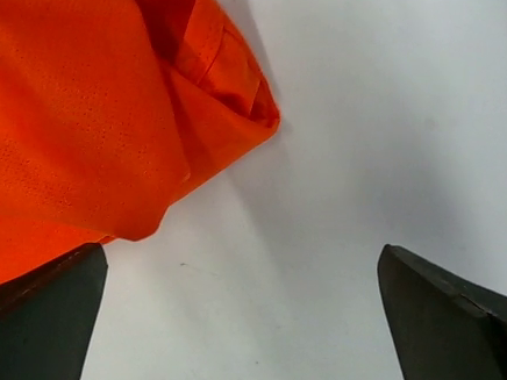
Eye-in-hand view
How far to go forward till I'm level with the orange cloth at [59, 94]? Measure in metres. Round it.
0.03 m
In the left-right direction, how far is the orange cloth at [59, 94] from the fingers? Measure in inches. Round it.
Left: 2 in
